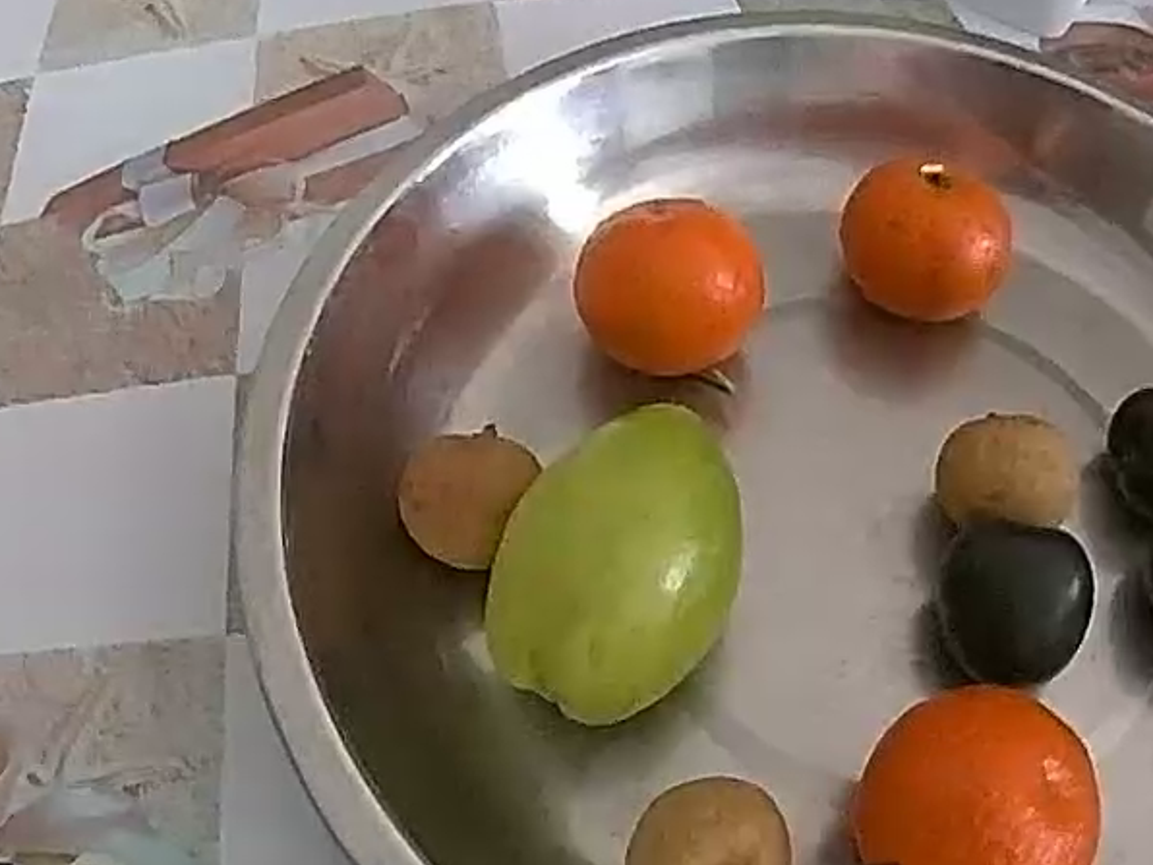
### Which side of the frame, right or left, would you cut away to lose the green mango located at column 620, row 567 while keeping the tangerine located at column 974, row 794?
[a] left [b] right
[a] left

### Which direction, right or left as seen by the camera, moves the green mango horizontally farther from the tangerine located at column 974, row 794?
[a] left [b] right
[a] left

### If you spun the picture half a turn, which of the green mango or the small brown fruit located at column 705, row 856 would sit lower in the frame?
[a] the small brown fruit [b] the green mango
[b] the green mango

